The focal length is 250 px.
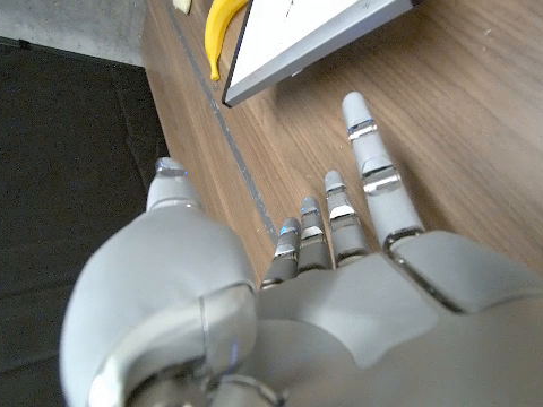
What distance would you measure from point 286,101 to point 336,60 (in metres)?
0.08

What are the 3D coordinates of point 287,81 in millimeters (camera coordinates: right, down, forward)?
(22, -149, 341)

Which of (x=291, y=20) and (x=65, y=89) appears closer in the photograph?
(x=291, y=20)

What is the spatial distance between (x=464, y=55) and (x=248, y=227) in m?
0.33

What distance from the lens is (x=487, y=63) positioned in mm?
183

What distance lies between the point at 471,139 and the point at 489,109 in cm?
2.1

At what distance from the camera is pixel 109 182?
1.981 ft

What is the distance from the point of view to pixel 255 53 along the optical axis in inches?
9.91

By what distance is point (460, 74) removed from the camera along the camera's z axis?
0.20m

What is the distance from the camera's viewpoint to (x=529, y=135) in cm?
16.6

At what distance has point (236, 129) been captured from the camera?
44.5cm

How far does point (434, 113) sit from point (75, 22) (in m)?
1.13

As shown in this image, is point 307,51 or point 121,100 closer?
point 307,51

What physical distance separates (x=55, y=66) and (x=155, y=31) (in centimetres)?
31.4

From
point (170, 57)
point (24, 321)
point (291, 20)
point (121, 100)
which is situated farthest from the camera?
point (121, 100)

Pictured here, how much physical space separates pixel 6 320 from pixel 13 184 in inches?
10.32

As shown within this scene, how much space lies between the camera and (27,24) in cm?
80.5

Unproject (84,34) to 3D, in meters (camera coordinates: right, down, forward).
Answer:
(-0.655, -0.541, 0.885)

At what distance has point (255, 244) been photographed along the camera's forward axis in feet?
1.34

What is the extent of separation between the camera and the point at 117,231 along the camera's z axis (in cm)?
53.7

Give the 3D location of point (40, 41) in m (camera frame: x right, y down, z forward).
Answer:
(-0.775, -0.498, 0.846)

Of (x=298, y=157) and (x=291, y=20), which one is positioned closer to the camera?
(x=291, y=20)

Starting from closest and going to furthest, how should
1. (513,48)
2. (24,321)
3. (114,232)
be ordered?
(513,48) < (24,321) < (114,232)
